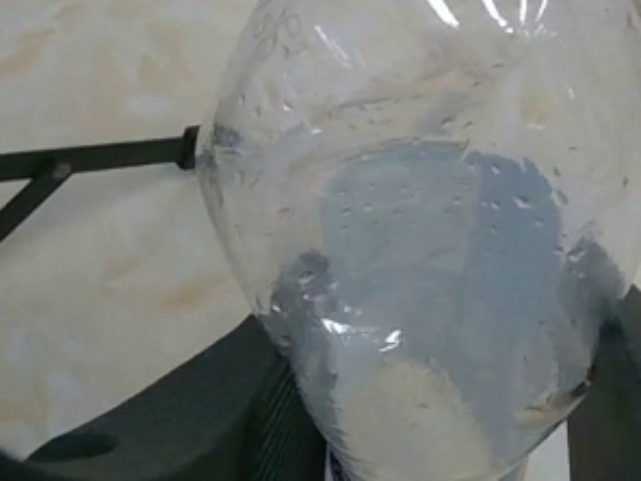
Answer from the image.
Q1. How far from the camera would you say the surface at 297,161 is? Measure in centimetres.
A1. 9.1

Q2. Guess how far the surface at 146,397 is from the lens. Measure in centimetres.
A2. 9.4

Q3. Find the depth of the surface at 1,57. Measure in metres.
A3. 0.377

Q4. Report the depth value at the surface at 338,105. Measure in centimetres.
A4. 8.6

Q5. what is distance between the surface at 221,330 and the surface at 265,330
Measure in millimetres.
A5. 201

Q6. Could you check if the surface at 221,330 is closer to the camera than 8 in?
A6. No

